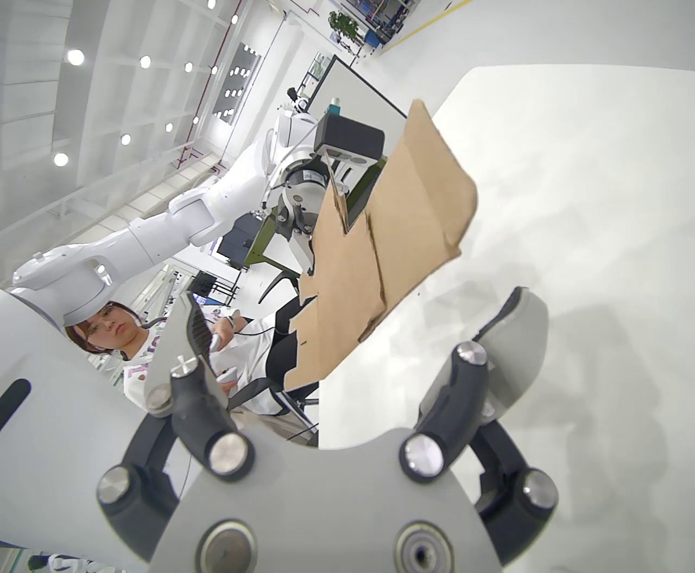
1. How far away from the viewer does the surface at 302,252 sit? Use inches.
11.1
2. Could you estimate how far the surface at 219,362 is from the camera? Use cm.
85.2
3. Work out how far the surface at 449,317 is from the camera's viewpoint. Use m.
0.297
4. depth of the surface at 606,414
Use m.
0.149
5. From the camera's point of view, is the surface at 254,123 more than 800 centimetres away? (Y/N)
N
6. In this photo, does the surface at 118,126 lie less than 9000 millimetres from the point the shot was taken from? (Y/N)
Y
